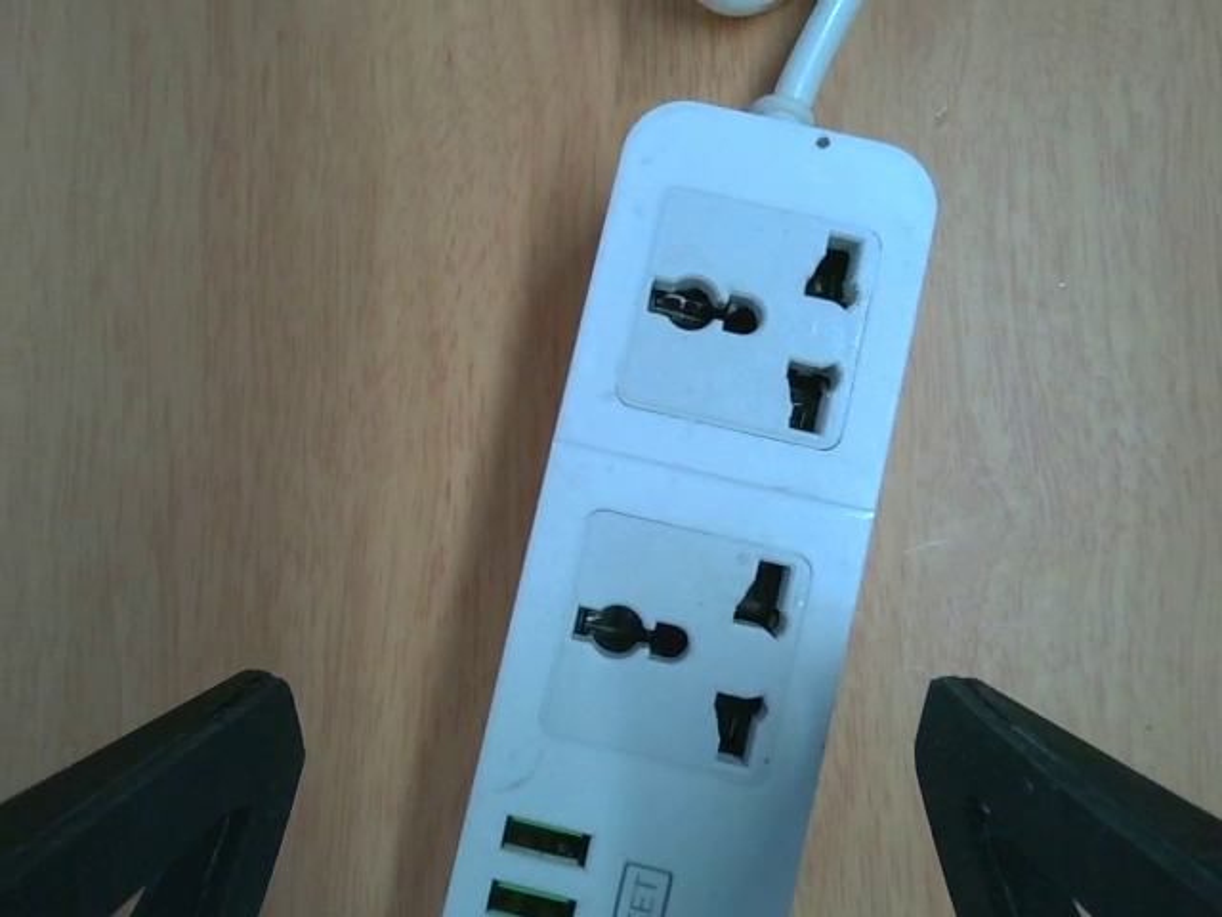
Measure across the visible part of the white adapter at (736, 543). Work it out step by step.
Physical span ≈ 4.8 cm
Edges: (541, 501), (862, 571)
Span in the image = √((862 - 541)² + (571 - 501)²) = 329 px
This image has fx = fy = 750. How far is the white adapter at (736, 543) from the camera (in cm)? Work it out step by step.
Distance from the camera = focal length · physical span / span in the image = 750 · 4.8 / 329 = 10.9 cm
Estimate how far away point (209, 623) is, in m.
0.14
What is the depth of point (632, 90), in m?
0.14
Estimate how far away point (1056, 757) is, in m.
0.07
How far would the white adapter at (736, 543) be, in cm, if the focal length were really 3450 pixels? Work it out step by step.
Distance from the camera = focal length · physical span / span in the image = 3450 · 4.8 / 329 = 50.3 cm
